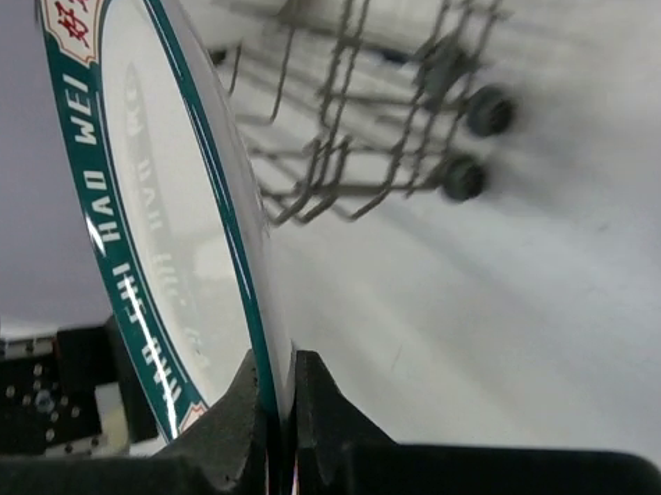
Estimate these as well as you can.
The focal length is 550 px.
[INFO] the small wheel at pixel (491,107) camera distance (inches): 14
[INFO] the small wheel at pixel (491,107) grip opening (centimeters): 3
